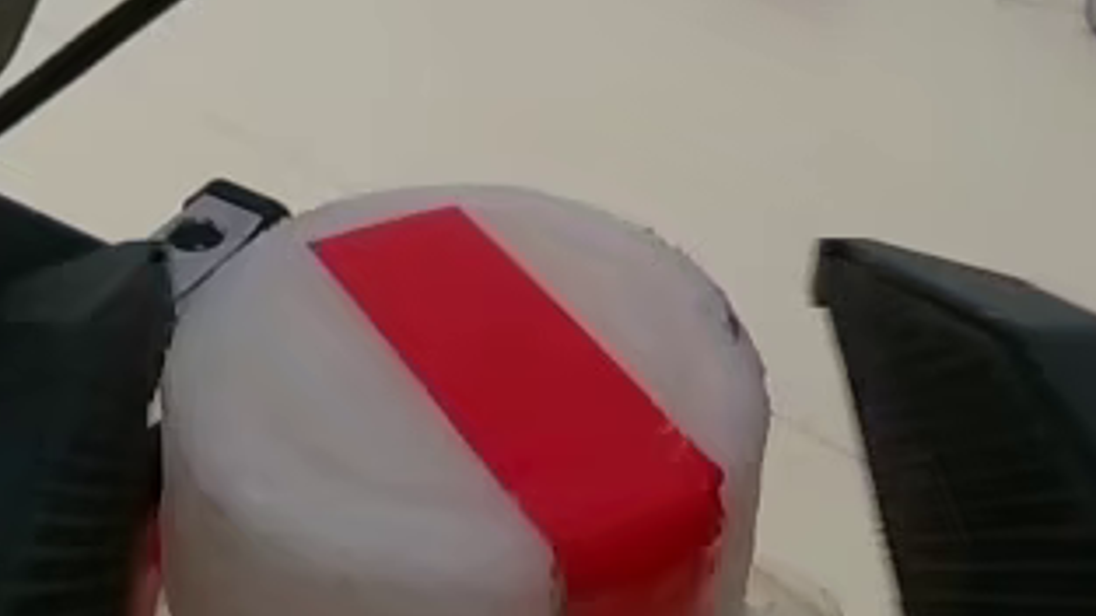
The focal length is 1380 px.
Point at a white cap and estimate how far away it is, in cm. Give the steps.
Location: (467, 414)
Opposite edges: (166, 492), (754, 507)
Size in the image = √((754 − 166)² + (507 − 492)²) = 588 px
Physical size ≈ 3.7 cm
Distance = focal length × physical size / size in the image = 1380 × 3.7 / 588 = 8.7 cm
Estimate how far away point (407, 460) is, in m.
0.09
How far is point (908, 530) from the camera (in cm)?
8.4
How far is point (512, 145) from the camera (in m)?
0.47
